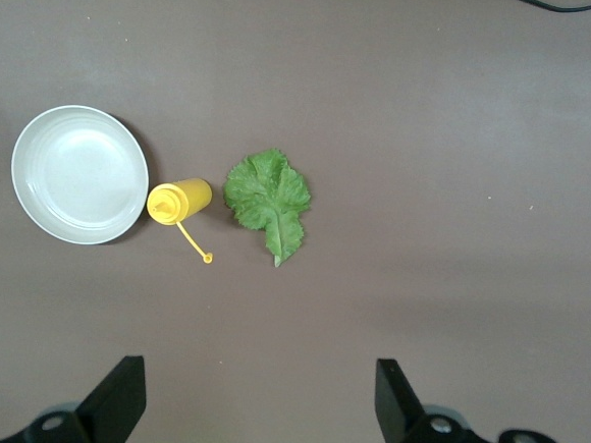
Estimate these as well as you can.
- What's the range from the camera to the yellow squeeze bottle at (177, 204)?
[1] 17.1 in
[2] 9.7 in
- [1]
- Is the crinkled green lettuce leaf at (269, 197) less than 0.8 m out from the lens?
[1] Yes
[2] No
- [1]
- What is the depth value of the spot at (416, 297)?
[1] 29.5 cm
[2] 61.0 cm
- [2]
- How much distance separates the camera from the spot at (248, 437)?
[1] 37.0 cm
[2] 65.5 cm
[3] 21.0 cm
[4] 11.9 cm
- [2]
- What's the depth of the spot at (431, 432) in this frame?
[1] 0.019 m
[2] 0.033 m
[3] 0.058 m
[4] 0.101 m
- [4]
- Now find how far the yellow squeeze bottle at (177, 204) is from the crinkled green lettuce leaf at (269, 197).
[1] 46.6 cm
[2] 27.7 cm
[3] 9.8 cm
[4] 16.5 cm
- [4]
